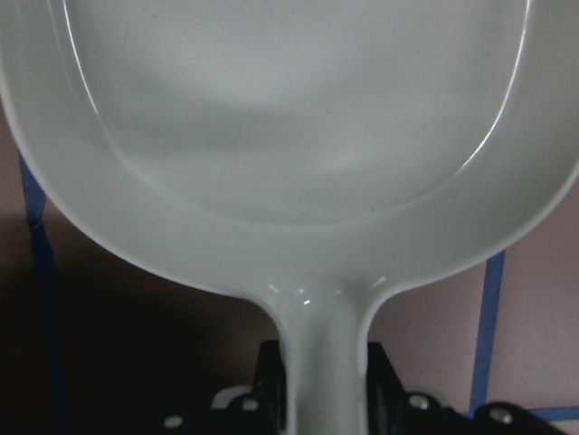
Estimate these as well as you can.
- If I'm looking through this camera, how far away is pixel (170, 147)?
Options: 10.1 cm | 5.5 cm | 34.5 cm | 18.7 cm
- 18.7 cm
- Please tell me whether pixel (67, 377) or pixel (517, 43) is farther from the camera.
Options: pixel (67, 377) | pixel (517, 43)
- pixel (67, 377)
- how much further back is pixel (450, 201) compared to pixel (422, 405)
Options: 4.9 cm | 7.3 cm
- 7.3 cm
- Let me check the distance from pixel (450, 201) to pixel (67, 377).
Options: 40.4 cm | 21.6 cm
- 21.6 cm
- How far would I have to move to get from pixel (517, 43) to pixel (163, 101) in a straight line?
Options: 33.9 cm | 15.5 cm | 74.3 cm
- 15.5 cm
